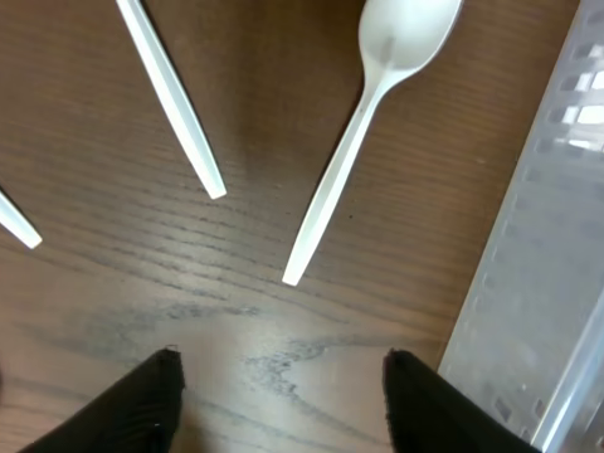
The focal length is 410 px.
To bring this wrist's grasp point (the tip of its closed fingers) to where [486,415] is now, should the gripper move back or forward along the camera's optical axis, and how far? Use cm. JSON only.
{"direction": "back", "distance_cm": 3.0}

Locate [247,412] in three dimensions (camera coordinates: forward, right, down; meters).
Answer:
(0.230, -0.031, 0.106)

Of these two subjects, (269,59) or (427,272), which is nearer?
(269,59)

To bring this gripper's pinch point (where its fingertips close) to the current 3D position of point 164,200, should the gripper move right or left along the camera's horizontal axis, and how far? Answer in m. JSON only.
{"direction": "left", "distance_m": 0.060}

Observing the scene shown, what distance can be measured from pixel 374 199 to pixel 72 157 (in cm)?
14.4

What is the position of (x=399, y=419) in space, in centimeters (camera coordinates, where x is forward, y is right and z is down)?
(8.3, 2.0, 3.9)

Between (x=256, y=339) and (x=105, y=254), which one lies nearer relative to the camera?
(x=105, y=254)

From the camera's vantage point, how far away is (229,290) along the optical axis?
20.8 cm

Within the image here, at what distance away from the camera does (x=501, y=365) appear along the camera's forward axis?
17.9 cm

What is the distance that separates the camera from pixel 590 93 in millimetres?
167

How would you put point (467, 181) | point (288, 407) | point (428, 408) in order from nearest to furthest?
point (428, 408) < point (467, 181) < point (288, 407)

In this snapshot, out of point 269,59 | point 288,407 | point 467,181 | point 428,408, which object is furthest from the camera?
point 288,407

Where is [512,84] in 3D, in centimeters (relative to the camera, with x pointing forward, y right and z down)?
(19.5, 9.8, -6.6)

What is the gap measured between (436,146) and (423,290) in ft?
0.25

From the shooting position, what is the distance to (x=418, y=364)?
0.08 meters

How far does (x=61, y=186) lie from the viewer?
0.607 ft

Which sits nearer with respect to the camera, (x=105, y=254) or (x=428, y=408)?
(x=428, y=408)

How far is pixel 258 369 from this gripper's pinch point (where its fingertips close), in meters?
0.14

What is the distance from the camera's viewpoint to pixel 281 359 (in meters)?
0.22

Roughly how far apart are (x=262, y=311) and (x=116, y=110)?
0.395 feet

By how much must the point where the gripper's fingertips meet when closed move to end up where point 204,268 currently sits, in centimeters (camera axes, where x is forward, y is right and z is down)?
(10.9, -4.3, -1.3)

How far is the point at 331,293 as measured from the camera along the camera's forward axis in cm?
21.5

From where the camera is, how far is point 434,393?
0.07 metres

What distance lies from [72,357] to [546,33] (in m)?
0.28

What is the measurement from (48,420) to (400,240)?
217 millimetres

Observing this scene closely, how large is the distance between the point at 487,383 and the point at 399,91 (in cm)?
13.8

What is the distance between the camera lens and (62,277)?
0.20m
